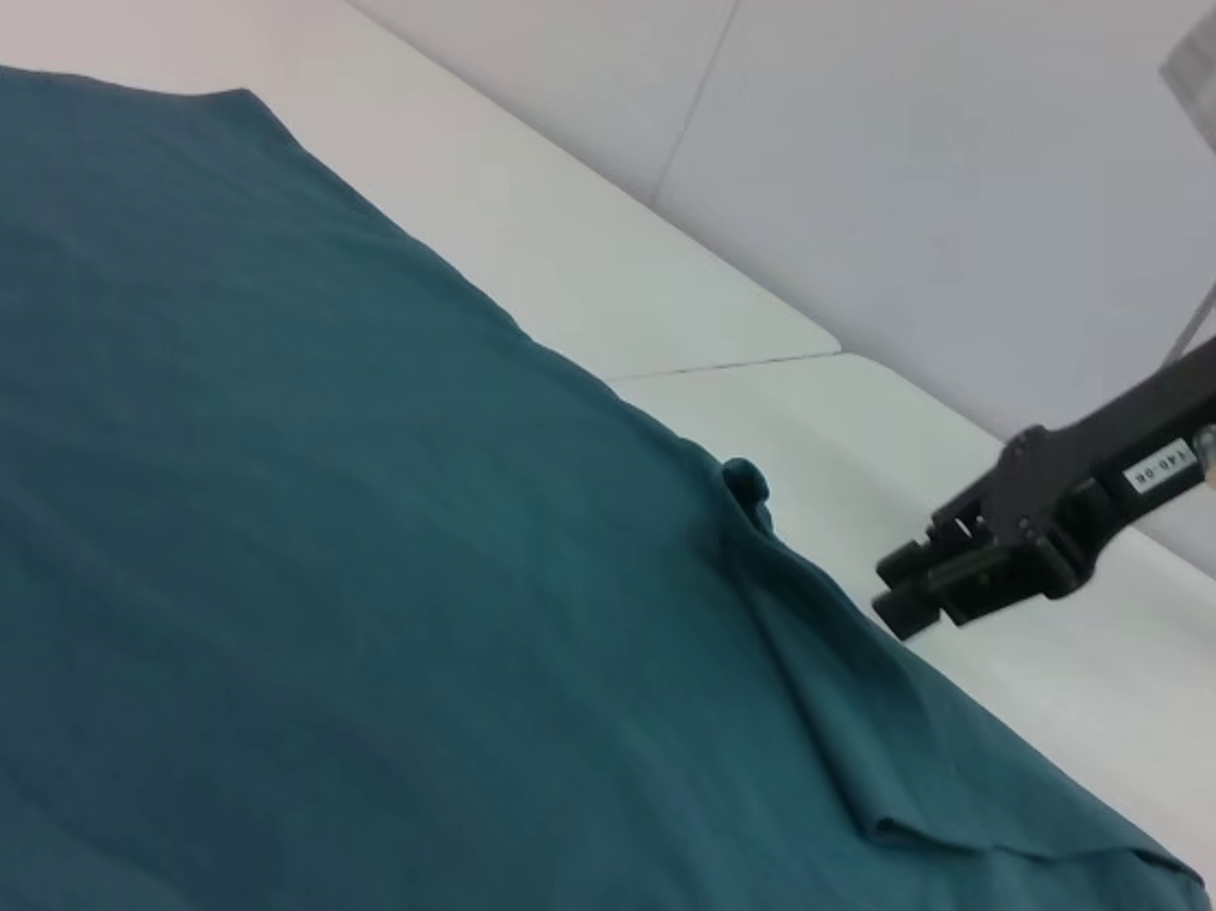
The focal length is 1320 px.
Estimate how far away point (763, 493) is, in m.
0.593
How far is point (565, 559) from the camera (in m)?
0.499
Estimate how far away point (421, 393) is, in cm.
56.7
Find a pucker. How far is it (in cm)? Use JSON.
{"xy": [744, 478], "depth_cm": 59.7}
